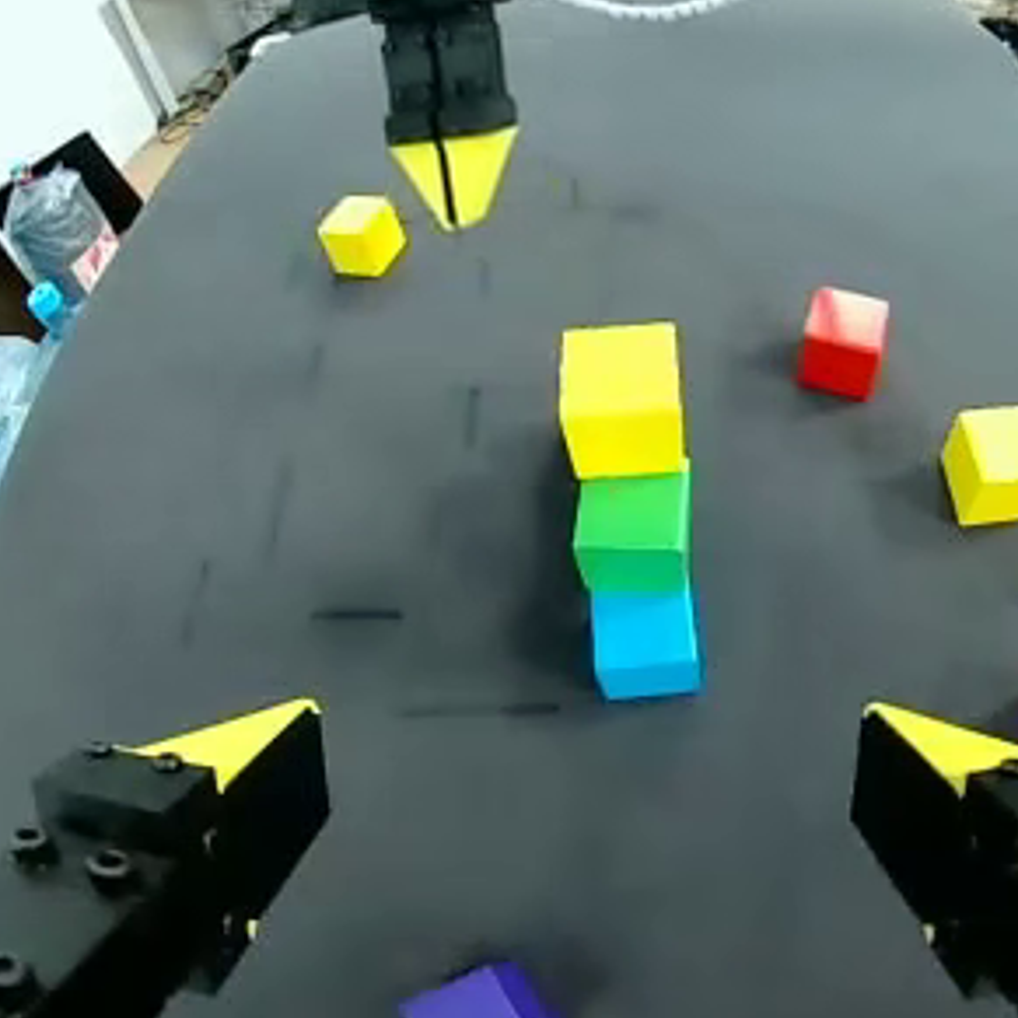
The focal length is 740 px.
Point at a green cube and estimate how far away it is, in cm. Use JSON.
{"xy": [634, 519], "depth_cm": 19.5}
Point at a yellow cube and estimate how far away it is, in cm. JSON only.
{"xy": [998, 474], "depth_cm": 21.8}
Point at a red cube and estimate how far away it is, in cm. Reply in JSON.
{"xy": [844, 334], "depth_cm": 26.2}
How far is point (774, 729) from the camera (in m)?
0.213
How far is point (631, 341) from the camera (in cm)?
19.3
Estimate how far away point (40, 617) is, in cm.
27.3
